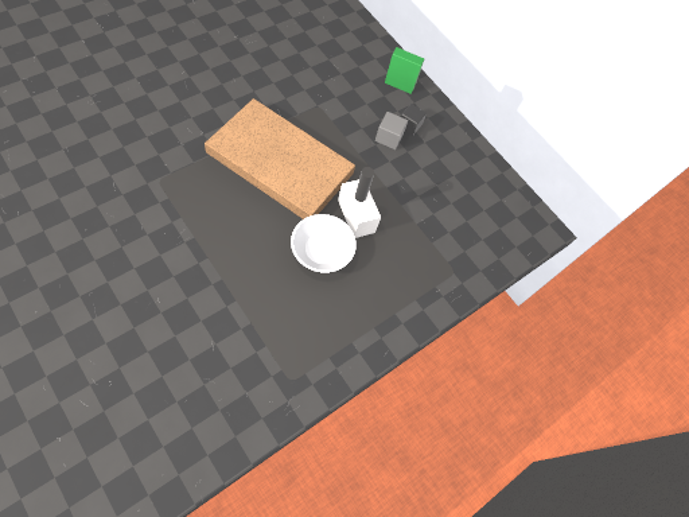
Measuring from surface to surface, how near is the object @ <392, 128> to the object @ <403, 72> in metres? roughly 0.081 m
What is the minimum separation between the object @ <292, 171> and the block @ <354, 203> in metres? roughly 0.008 m
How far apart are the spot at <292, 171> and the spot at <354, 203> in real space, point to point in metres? roughly 0.102 m
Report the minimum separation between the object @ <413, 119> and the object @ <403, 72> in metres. roughly 0.044 m
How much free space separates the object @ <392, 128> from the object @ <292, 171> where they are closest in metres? roughly 0.069 m
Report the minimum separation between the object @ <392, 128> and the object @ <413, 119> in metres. roughly 0.007 m
